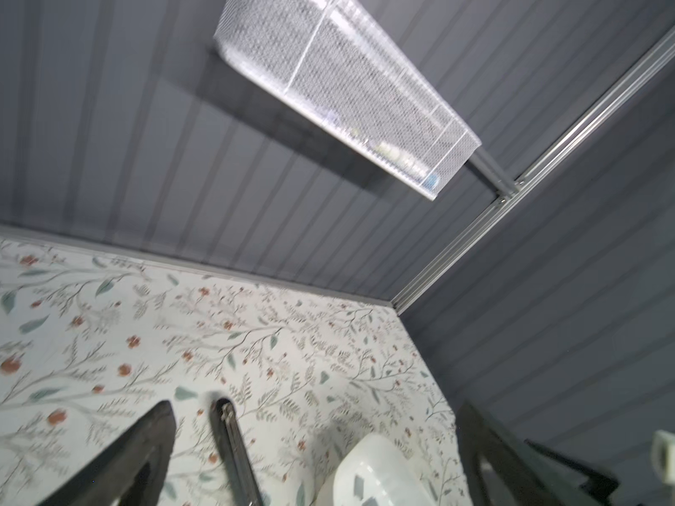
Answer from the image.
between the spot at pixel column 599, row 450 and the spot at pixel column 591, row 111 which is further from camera spot at pixel column 591, row 111
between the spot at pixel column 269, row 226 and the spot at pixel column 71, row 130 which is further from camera spot at pixel column 269, row 226
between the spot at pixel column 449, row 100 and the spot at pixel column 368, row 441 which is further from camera spot at pixel column 449, row 100
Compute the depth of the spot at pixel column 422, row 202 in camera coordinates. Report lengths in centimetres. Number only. 71.3
